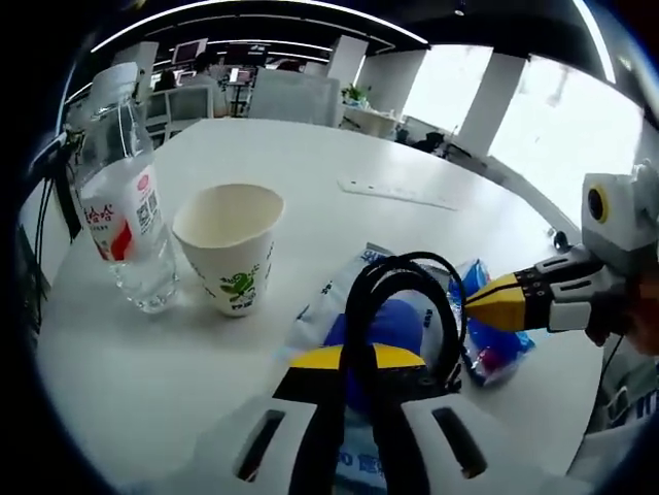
How far into the scene is the point at [296, 110], counting from the camera?

Its depth is about 890mm.

Order the point at [435, 141] and the point at [520, 251] by distance to the camera: which is closest?

The point at [520, 251].

How much more distant than the point at [304, 158] is the point at [407, 172]?

My estimate is 128mm.

